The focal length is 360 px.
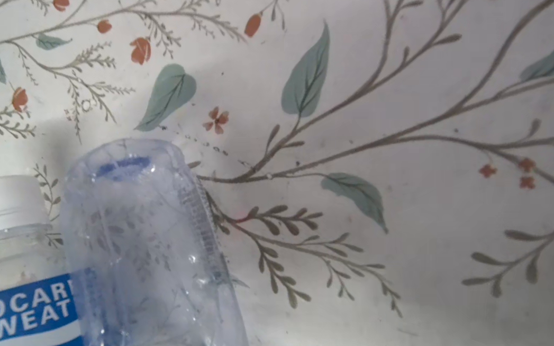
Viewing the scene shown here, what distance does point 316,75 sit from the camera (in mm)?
148

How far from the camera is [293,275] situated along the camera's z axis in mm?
144

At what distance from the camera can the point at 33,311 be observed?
0.104m

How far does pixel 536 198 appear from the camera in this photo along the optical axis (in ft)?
0.441

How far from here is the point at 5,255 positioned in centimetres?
11.7

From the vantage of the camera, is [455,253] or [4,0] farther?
[4,0]

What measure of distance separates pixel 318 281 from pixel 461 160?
0.203 ft

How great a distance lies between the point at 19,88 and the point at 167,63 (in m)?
0.092

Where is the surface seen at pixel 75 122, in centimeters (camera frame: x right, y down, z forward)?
(-10.2, -2.5, 16.6)

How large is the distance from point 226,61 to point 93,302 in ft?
0.343

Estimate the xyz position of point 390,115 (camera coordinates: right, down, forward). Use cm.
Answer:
(3.8, -1.8, 14.3)

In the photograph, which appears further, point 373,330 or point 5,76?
point 5,76

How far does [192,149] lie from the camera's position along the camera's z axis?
0.506ft

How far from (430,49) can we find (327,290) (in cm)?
8.7

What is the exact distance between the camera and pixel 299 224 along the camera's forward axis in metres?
0.145

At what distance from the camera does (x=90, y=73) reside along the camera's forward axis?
16.6cm

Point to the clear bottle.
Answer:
(169, 310)
